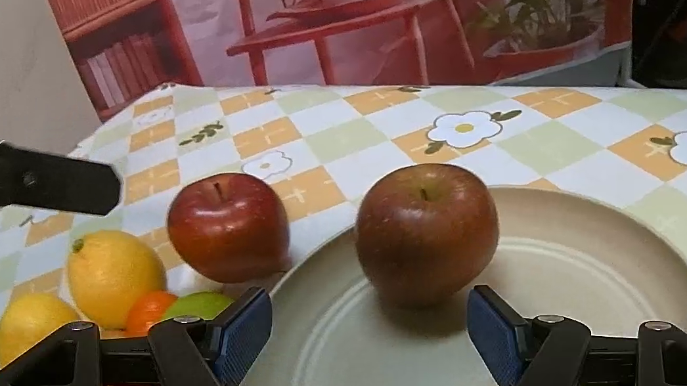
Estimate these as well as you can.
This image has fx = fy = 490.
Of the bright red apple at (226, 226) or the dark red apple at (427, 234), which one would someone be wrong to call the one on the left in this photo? The dark red apple
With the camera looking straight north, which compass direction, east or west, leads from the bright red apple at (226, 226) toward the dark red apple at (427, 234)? East
